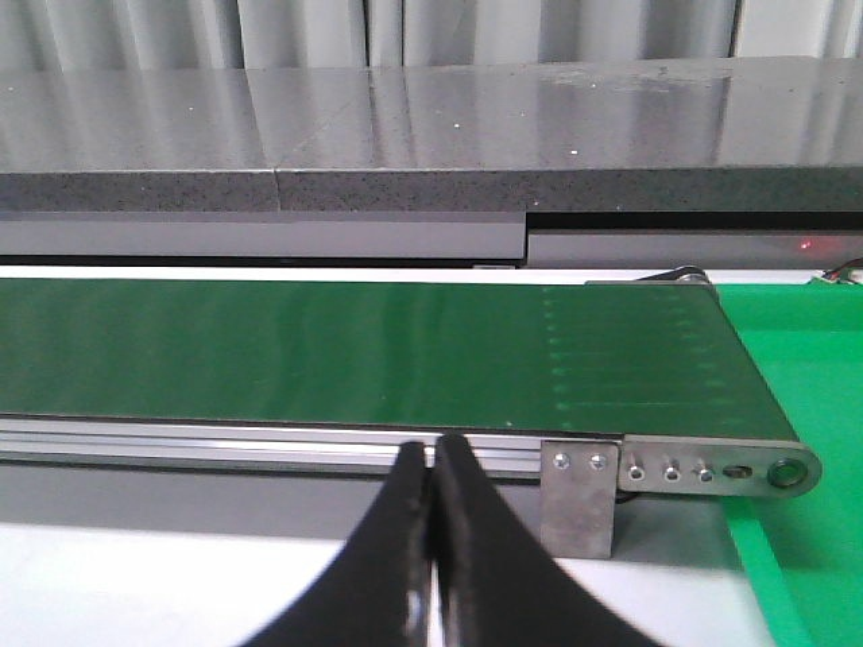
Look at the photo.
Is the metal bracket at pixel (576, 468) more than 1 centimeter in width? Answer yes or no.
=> yes
